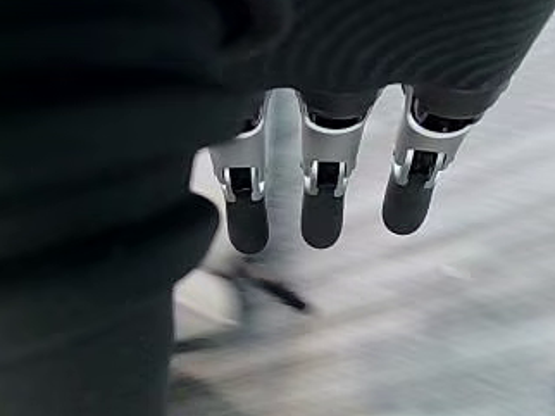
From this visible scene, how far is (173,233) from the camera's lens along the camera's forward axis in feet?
0.210

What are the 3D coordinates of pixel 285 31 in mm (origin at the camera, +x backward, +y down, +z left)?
(-64, -20, -1)

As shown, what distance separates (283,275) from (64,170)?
0.729 m

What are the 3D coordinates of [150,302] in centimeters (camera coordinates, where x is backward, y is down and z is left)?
(-6.4, 1.2, 1.6)

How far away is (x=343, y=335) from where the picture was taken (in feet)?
2.253

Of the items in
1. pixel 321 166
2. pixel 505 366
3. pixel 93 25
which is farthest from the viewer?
pixel 505 366

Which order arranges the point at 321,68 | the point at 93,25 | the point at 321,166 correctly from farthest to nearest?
the point at 321,166 > the point at 321,68 > the point at 93,25

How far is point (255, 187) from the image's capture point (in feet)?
0.529

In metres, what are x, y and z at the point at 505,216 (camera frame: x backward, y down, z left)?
(-0.625, 0.012, -0.275)

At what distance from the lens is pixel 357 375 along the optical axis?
2.156 ft

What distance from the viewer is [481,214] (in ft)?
2.109

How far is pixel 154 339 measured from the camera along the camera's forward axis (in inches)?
2.66

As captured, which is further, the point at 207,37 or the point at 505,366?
the point at 505,366

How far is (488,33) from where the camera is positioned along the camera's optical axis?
7.6 cm

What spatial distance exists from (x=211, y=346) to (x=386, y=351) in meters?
0.290

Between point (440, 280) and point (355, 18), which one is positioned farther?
point (440, 280)

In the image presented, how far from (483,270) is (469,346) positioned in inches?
3.65

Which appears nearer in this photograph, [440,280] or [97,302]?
[97,302]

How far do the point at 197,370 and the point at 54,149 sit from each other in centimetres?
79.6

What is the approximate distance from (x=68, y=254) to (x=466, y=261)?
0.632 meters

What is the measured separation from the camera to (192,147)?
0.209 feet

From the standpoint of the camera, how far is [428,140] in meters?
0.139
